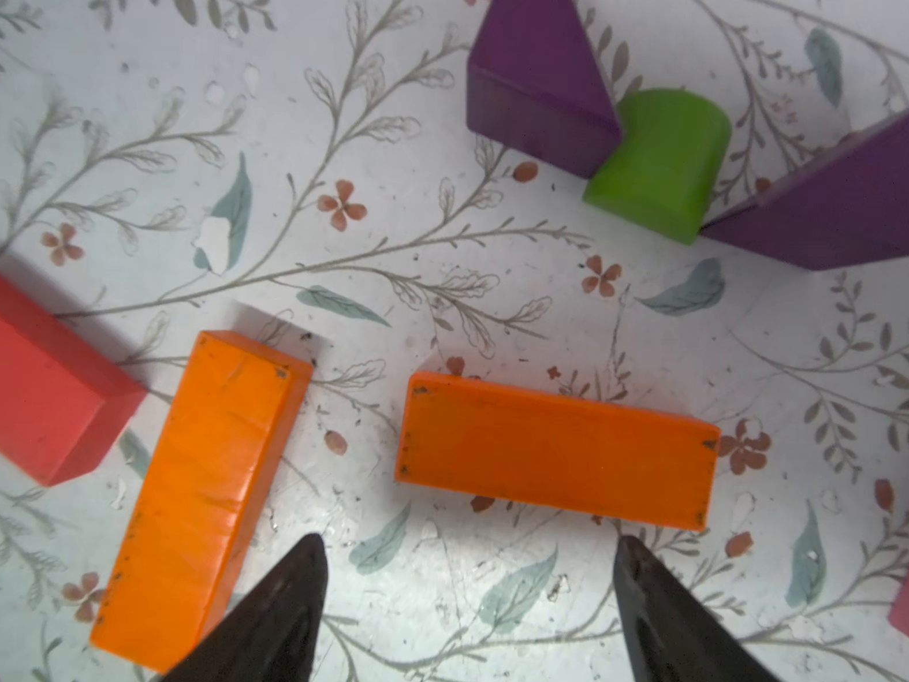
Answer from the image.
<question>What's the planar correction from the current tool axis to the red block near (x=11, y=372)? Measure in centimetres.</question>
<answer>Left 12.9 cm; up 3.2 cm.</answer>
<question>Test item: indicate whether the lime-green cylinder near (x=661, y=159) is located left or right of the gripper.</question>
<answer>Right.</answer>
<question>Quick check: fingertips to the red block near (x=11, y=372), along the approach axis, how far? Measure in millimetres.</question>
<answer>29 mm.</answer>
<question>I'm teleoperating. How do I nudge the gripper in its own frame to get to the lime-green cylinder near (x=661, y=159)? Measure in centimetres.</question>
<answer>Right 5.1 cm; up 8.2 cm; forward 5.2 cm.</answer>
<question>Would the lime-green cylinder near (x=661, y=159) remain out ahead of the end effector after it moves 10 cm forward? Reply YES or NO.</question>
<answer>NO.</answer>
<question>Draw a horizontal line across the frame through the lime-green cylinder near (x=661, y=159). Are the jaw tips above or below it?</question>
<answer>Below.</answer>
